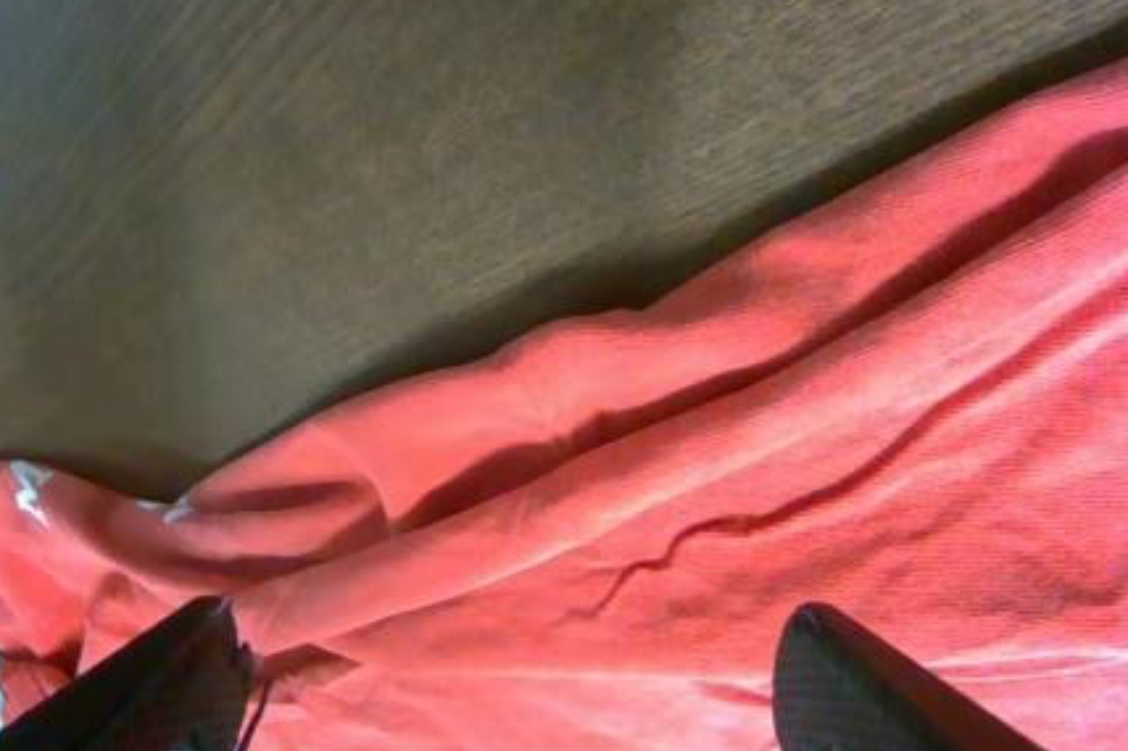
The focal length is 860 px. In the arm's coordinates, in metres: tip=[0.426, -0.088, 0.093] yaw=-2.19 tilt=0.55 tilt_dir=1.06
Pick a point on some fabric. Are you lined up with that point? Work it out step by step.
Fabric: pixel (976, 420)
Spot straight below the gripper: (750, 333)
Offset right in the image ≈ 0.041 m
Offset up in the image ≈ -0.010 m
Image right, in the arm's axes = (cos(yaw), sin(yaw)) = (cos(-2.19), sin(-2.19)) = (-0.580, -0.814)
Image up, in the arm's axes = (-sin(yaw), cos(yaw)) = (0.814, -0.580)
Move = offset right × image right + offset up × image up = 0.041 × (-0.580, -0.814) + (-0.010) × (0.814, -0.580) = (-0.032, -0.028) m
Goal = tip + move = (0.426, -0.088) + (-0.032, -0.028) = (0.394, -0.116) m
Length of the move = √((-0.032)² + (-0.028)²) = 0.043 m
Lined up (within 0.02 m)? 0.043 ≥ 0.02, so no
